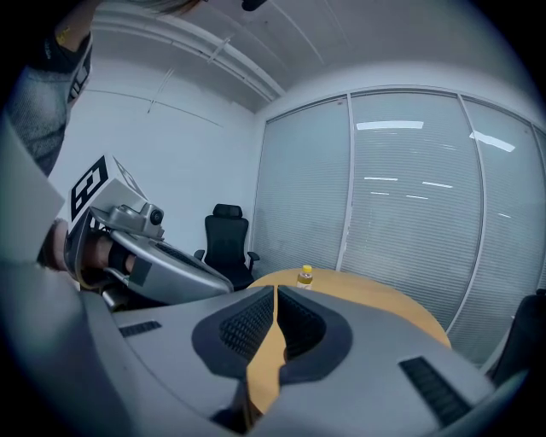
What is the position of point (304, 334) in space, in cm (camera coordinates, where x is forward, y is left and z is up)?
(6.3, -1.8, -7.0)

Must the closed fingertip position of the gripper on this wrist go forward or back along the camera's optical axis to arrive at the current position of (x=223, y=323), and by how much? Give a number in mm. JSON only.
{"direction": "back", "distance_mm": 58}

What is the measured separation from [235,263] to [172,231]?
2.640ft

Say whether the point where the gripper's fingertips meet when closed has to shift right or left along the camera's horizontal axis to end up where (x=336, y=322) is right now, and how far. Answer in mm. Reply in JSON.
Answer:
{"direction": "right", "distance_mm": 36}

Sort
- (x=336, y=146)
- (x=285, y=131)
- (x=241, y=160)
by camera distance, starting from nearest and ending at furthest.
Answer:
(x=336, y=146) → (x=285, y=131) → (x=241, y=160)

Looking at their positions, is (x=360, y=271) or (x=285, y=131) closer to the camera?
(x=360, y=271)

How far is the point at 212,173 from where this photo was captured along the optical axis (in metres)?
1.398

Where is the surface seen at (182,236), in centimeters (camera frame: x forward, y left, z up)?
(124.1, 101.5, -17.5)

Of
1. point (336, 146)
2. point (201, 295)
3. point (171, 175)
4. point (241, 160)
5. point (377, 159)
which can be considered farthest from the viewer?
point (241, 160)

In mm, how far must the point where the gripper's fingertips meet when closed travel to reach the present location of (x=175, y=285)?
71

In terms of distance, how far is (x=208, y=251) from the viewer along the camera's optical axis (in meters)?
1.371

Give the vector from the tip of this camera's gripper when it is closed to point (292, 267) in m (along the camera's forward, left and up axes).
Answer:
(1.165, -0.190, -0.425)

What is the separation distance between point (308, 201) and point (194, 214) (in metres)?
1.231

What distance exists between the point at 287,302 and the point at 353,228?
1032 mm

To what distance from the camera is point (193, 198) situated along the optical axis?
1.286 metres

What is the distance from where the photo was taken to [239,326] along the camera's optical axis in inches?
2.26

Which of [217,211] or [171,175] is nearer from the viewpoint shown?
[171,175]

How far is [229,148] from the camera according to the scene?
1488 millimetres

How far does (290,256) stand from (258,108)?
7.100 feet

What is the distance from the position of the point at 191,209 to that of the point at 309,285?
1380mm

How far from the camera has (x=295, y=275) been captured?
2.646 ft

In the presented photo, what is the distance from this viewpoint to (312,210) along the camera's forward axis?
3.749 feet

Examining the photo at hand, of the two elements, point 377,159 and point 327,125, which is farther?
point 327,125

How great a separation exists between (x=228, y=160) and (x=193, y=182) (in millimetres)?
523

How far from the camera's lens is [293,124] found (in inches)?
49.19

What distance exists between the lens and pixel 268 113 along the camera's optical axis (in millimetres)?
1484

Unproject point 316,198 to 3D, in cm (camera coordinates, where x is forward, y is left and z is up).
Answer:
(112.2, -37.6, 20.3)
